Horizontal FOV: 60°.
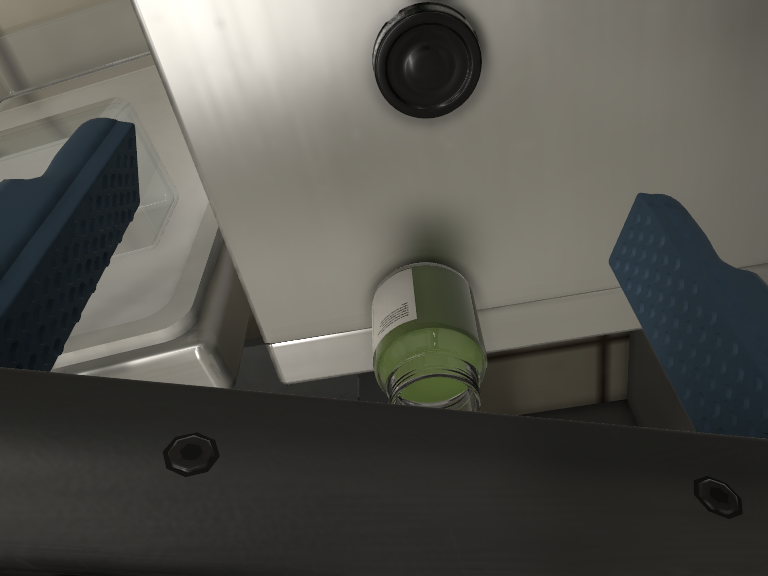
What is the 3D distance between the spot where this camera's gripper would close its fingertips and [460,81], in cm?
17.5

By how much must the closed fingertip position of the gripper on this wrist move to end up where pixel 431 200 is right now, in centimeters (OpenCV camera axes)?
(2.4, -2.6, 20.5)

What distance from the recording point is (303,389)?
131.1 cm

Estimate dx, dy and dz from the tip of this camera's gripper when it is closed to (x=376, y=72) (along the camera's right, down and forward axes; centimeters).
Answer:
(-0.5, -7.7, 15.0)

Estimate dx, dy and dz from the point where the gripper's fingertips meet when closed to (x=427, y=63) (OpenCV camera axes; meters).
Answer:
(0.018, -0.081, 0.149)

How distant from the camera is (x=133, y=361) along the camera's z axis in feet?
1.41

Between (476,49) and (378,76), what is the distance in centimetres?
4.5

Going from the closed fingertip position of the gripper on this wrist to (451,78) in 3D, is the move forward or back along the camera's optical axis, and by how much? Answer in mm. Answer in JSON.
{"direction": "forward", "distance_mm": 154}

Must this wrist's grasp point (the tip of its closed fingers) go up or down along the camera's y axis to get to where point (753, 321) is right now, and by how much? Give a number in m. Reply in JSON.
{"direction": "down", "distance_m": 0.026}

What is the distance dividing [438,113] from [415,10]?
0.154 feet

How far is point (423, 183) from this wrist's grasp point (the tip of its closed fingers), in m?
0.20

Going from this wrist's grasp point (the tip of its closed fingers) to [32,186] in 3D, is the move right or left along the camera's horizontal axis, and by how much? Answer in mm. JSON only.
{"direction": "left", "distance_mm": 60}

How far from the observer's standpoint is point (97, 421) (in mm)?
60

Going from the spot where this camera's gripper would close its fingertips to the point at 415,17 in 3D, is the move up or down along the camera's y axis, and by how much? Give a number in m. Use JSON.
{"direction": "up", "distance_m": 0.096}

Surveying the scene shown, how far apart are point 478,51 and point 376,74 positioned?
4.7 cm

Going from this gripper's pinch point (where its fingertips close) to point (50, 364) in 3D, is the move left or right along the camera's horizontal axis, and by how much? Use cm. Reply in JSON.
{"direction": "left", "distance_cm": 5.5}

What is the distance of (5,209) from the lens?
0.345 ft

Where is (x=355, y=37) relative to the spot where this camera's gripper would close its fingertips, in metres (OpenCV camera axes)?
(-0.015, -0.094, 0.153)

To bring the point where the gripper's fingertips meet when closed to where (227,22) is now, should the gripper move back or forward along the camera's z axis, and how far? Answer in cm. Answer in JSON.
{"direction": "forward", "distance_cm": 14.8}

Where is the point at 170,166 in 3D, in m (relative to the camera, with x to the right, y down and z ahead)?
(-0.210, -0.119, 0.653)
